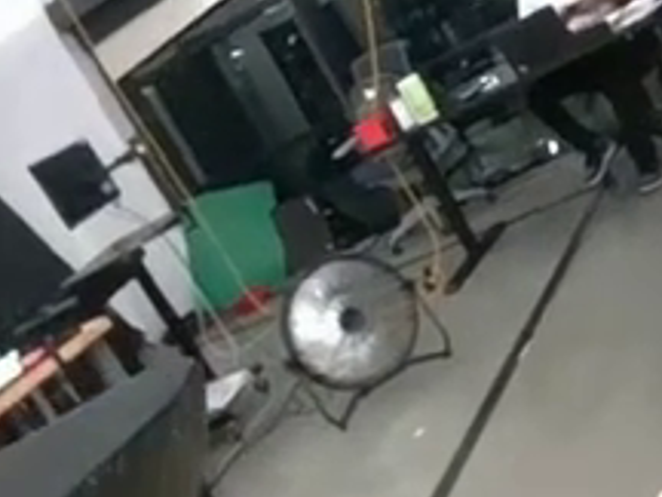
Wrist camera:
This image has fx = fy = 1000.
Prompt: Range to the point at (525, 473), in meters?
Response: about 2.767 meters

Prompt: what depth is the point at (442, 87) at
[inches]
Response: about 175.9 inches

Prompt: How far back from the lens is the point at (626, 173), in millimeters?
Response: about 4471 millimeters

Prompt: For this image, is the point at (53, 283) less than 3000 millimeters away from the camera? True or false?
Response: false

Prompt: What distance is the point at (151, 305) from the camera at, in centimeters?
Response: about 442.2 centimeters

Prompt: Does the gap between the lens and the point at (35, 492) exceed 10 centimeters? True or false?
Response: false

